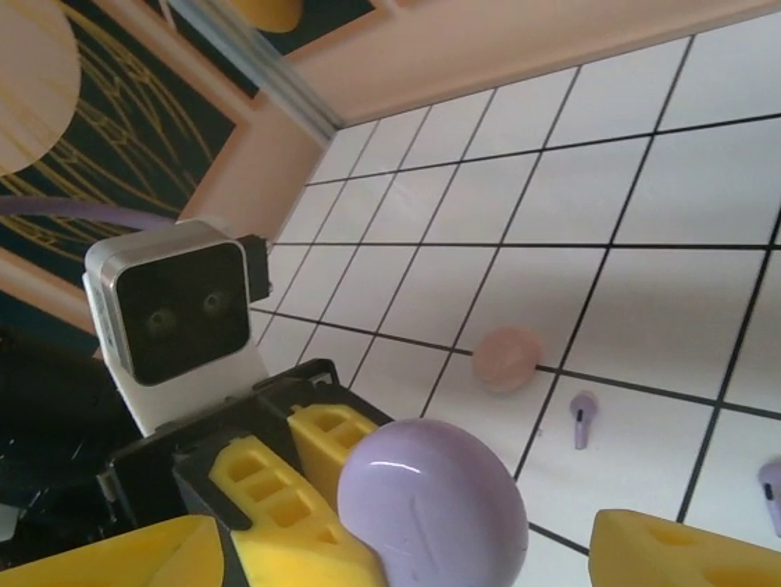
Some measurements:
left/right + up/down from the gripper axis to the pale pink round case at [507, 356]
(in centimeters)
Right by 7.7 cm / down by 10.9 cm
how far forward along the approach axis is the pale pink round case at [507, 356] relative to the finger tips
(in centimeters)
26.9 cm
